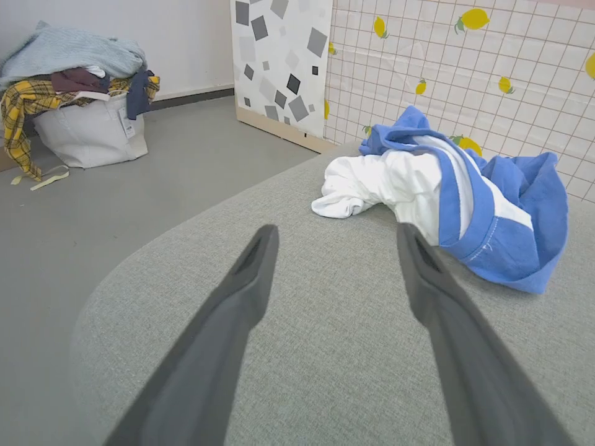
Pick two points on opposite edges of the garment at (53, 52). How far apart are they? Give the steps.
Real size ≈ 47.5 cm
Edges: (3, 58), (137, 44)
Apparent size = √((137 − 3)² + (58 − 44)²) = 135 px
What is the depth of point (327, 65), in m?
1.142
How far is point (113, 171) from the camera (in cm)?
118.1
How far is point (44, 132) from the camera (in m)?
1.103
